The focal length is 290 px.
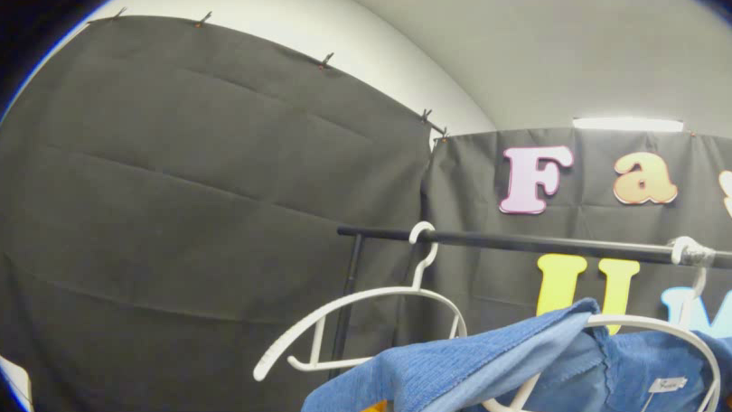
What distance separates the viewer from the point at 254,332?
72.7 cm

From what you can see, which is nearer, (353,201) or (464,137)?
(353,201)

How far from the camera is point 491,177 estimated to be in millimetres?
1090

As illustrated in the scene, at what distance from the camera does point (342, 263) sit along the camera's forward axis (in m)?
0.931

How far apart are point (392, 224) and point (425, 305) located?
1.202ft

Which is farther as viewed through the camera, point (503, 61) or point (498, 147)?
point (503, 61)

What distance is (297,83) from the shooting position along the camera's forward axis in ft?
3.165

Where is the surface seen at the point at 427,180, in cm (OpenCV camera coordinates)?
(26.4, -13.1, 122.4)

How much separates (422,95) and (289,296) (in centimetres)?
166.0

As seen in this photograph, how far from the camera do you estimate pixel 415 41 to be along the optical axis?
1.929 metres

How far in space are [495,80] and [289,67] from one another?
1.919m

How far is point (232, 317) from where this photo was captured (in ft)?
2.288

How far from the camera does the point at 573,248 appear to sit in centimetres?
22.5

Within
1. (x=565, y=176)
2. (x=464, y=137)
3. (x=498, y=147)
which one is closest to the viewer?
(x=565, y=176)

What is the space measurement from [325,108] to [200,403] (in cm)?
120.6

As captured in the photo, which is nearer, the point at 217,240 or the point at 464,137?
the point at 217,240

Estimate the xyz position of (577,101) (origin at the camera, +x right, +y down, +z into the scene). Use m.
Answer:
(1.819, -1.179, 1.919)

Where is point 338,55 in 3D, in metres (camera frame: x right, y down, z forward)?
(-0.166, -0.919, 1.344)

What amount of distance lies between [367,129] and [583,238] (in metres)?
0.916

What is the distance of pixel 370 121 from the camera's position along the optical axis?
45.23 inches

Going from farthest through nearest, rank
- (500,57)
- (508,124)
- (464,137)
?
(508,124) → (500,57) → (464,137)

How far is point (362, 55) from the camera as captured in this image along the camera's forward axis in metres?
1.483

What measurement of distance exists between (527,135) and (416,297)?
89.5 centimetres
